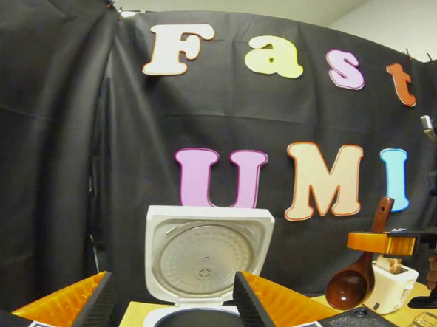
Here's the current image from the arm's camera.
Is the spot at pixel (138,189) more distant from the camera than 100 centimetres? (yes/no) No
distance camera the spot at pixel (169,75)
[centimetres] About 87.6 centimetres.
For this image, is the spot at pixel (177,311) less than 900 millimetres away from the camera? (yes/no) Yes
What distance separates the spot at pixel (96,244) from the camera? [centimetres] About 72.9 centimetres.
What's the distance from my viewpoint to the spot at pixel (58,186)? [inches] Estimated at 22.3 inches.
